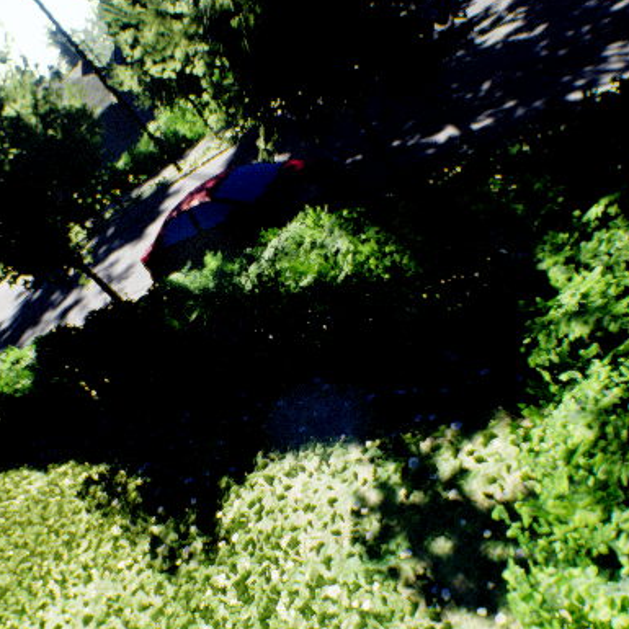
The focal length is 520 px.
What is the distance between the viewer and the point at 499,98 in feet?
31.4

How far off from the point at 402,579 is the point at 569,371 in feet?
7.22

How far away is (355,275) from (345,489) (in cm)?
205

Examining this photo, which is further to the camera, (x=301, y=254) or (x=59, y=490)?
(x=59, y=490)

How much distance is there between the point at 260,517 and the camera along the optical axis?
5217 millimetres

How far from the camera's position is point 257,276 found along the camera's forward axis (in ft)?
19.0

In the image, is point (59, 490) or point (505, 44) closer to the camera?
point (59, 490)

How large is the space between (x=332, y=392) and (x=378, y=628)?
2.88m

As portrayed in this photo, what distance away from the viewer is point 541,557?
2.42 m

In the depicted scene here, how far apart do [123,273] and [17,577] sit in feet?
36.6

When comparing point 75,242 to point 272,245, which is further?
point 75,242

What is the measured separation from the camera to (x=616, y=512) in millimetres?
2225

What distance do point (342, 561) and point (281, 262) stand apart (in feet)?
10.2

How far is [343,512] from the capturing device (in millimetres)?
4769

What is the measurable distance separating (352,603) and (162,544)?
2.66 m

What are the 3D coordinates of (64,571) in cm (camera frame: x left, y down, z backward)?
(319, 326, -619)

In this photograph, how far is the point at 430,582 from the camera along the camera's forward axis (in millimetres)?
3790

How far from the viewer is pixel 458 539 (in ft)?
13.2

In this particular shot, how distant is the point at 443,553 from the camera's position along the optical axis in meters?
3.98

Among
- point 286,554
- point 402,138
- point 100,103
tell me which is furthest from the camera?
point 100,103

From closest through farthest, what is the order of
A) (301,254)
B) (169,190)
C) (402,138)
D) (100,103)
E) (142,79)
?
(301,254), (402,138), (142,79), (169,190), (100,103)

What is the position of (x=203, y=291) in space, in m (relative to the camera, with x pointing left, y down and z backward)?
(1.55, -0.30, -6.98)

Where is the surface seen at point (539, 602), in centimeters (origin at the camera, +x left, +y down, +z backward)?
(-78, 102, -193)
